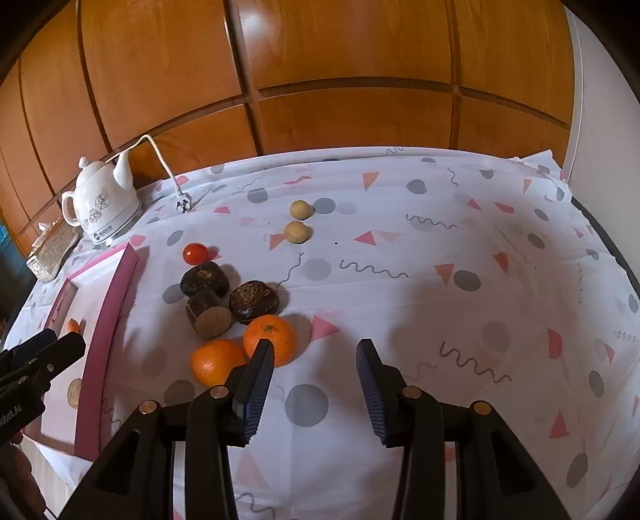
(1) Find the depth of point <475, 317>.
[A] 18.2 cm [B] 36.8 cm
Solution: A
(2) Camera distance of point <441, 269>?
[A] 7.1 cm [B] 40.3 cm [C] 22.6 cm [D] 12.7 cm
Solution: C
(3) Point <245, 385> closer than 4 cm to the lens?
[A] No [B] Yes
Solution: A
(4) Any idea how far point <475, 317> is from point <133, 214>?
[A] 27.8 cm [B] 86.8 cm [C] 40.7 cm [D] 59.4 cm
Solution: D
